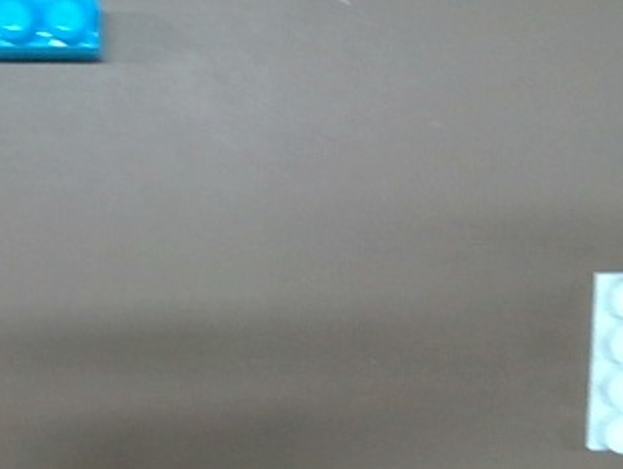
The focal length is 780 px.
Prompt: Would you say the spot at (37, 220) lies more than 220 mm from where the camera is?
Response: Yes.

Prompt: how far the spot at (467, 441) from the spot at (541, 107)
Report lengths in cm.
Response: roughly 23.9 cm

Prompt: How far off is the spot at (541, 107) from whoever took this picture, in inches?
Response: The camera is 22.2 in from the spot at (541, 107).

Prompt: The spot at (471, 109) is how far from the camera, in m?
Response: Its depth is about 0.555 m.

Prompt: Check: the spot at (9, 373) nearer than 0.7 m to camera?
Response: Yes.

